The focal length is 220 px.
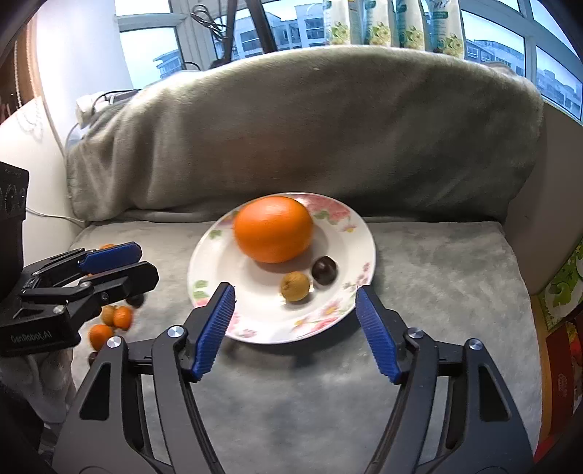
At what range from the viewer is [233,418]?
12.5 centimetres

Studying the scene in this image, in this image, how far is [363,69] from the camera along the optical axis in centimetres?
15.2

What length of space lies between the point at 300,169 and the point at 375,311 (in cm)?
18.4

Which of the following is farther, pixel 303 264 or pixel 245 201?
pixel 245 201

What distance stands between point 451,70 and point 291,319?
266 millimetres

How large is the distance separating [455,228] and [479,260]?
0.171 feet

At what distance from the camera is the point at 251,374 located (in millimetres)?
154

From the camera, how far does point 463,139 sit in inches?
6.47

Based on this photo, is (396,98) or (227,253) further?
(227,253)

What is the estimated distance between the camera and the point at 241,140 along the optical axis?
0.719 feet

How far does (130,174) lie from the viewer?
0.272 meters

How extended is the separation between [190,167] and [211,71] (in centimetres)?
11.8

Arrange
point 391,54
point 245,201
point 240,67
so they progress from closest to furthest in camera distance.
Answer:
1. point 391,54
2. point 240,67
3. point 245,201

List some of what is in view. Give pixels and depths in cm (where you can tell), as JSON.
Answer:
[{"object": "white flowered plate", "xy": [218, 277]}, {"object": "small dark fruit", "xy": [324, 269], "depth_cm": 19.4}, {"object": "small brown fruit", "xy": [295, 286], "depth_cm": 18.3}, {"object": "grey blanket-covered backrest", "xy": [309, 127], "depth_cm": 20.1}]

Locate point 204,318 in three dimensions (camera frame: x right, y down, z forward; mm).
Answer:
(-38, 37, 84)

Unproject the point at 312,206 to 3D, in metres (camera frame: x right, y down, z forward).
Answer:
(0.022, -0.027, 0.255)

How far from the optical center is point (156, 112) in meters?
0.212

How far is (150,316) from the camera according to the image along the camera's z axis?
0.205 metres
